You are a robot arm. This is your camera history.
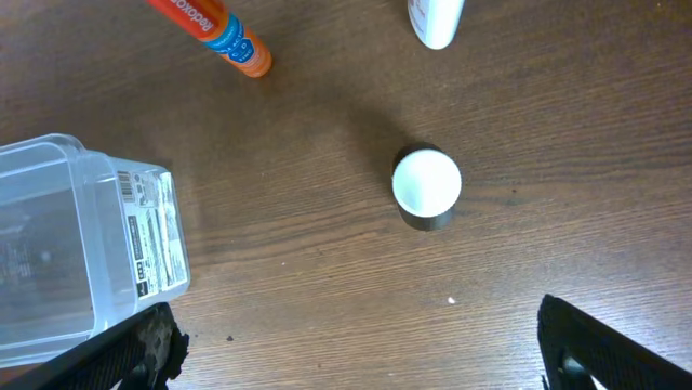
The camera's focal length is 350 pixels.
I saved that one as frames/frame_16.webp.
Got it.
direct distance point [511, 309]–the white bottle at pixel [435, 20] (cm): 20.4
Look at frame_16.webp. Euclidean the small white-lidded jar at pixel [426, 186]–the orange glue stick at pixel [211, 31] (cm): 16.0
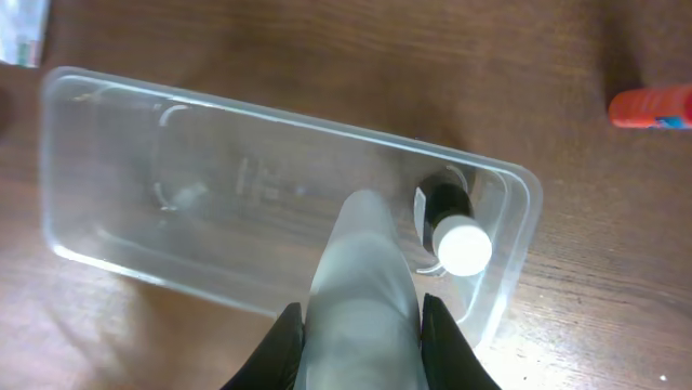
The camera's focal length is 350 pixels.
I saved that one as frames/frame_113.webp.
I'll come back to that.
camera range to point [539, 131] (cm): 28.2
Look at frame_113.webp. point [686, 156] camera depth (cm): 27.1
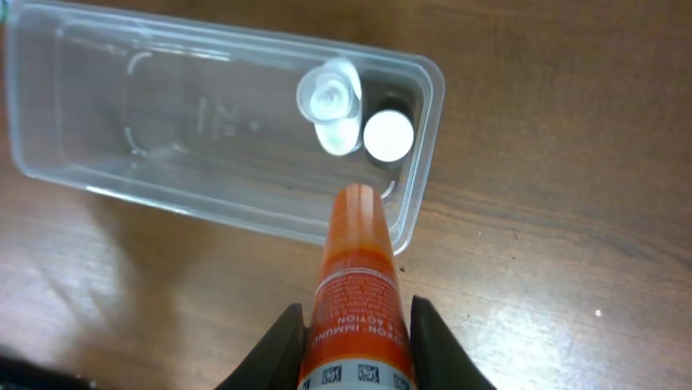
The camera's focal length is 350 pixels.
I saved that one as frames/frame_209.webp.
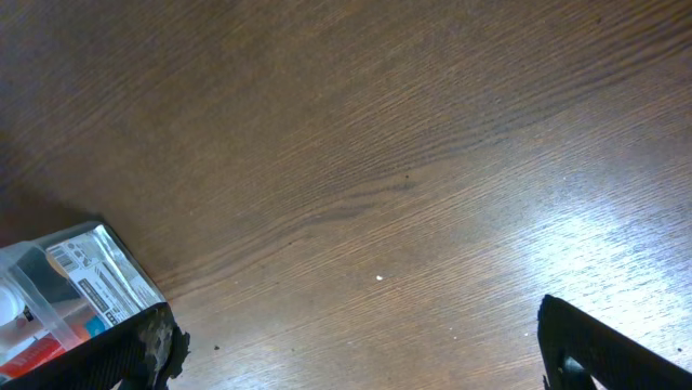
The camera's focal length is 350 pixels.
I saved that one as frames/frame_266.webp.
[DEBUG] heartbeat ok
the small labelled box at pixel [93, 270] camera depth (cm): 28.9
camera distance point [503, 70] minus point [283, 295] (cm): -7.4
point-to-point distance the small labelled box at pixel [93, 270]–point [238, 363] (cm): 15.9
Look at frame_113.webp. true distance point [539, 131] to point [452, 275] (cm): 14.2
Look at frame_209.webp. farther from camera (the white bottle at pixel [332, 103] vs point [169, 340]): point [169, 340]
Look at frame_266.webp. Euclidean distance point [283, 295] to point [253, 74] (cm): 19.2
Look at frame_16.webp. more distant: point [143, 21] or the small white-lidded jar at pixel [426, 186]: point [143, 21]
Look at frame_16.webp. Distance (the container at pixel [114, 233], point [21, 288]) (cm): 21.3
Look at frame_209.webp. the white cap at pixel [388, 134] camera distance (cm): 21.5
